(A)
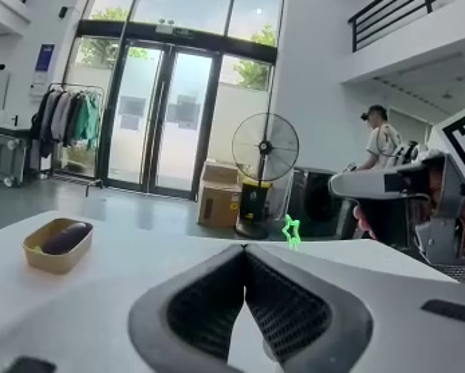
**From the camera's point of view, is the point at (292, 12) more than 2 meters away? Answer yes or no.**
Yes.

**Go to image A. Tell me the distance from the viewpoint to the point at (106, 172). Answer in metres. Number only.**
3.10

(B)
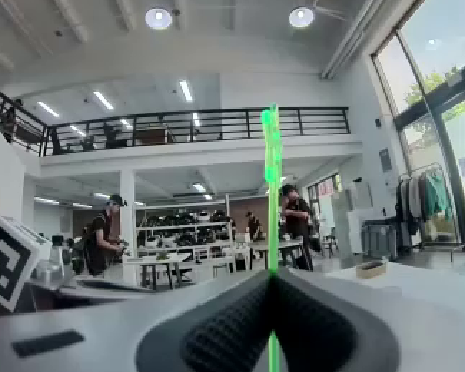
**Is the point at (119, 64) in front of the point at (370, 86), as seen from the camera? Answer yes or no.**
No.

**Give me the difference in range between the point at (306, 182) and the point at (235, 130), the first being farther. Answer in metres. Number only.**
2.74

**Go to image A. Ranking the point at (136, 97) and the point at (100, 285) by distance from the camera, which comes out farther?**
point at (136, 97)

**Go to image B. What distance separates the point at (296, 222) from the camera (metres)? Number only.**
3.23

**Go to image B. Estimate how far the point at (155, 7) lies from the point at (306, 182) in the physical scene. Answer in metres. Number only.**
6.97

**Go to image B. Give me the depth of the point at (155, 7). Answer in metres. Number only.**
3.33

